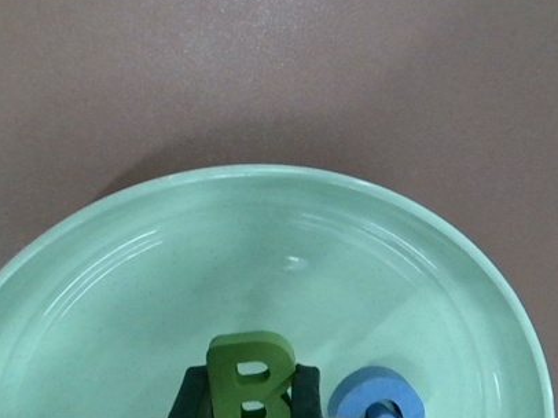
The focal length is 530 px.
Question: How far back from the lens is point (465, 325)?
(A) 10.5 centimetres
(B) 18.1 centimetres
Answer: (B) 18.1 centimetres

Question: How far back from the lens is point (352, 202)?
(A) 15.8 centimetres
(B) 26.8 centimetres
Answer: (A) 15.8 centimetres

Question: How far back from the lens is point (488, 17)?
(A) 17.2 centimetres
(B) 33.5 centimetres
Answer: (A) 17.2 centimetres

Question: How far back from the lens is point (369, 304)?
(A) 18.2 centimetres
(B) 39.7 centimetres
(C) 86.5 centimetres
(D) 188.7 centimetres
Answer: (A) 18.2 centimetres

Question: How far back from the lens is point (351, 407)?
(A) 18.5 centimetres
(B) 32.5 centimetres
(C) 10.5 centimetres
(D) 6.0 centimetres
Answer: (A) 18.5 centimetres

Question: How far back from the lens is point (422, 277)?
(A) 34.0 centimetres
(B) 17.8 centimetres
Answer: (B) 17.8 centimetres

